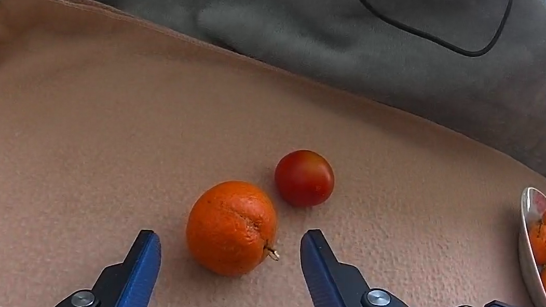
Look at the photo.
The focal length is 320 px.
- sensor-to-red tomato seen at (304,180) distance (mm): 159
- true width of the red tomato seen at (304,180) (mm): 30
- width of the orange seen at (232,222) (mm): 37
